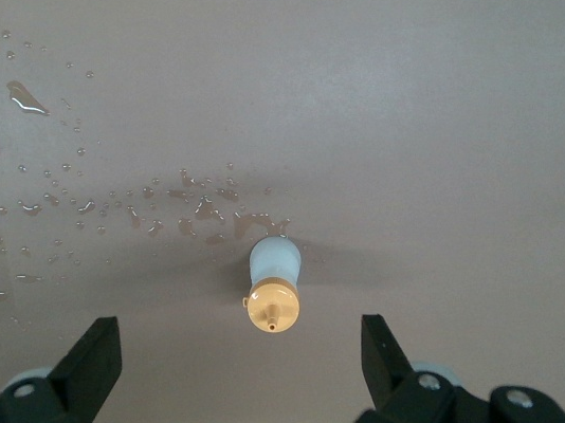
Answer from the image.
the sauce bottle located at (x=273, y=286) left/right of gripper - Right.
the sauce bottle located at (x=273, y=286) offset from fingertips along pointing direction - 24.4 cm.
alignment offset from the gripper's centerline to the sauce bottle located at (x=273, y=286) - Right: 1.7 cm and down: 8.5 cm.
